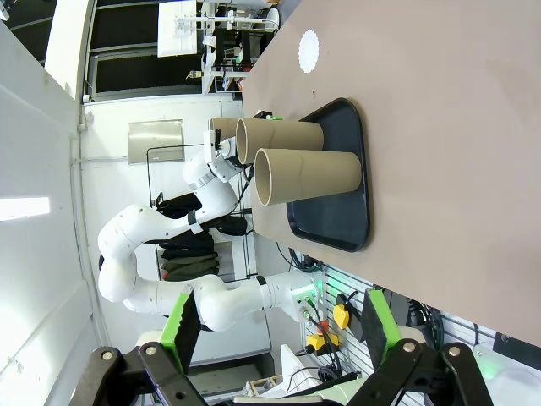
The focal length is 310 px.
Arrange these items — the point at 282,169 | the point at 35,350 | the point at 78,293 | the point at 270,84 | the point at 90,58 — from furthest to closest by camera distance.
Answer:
the point at 90,58, the point at 78,293, the point at 35,350, the point at 270,84, the point at 282,169

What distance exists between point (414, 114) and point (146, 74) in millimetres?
4376

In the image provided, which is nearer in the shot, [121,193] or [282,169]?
[282,169]

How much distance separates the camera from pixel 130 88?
3764 mm

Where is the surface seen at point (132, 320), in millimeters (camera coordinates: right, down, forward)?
(-1949, 1514, 3812)

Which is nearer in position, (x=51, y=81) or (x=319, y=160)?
(x=319, y=160)

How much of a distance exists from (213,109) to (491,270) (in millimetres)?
4295

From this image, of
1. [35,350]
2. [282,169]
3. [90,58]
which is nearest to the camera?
[282,169]

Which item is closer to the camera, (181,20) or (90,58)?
(181,20)

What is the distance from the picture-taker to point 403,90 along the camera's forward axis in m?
0.362

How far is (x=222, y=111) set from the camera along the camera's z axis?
4.181m

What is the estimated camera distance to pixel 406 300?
0.580 metres

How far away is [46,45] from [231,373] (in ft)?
19.346

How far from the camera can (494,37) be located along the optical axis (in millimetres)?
212

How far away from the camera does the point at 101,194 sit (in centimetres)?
367.3

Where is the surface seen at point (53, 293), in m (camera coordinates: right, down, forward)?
(-2.172, 0.810, 2.444)

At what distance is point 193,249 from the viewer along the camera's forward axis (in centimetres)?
392.1

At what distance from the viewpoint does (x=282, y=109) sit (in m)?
0.774

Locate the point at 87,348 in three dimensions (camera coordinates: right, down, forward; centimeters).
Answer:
(-221.5, 163.7, 297.3)

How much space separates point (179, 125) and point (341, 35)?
389.0 centimetres

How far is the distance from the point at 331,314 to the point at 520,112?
0.822 meters

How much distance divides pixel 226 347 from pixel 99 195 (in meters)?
2.859

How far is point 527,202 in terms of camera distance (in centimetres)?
21.8
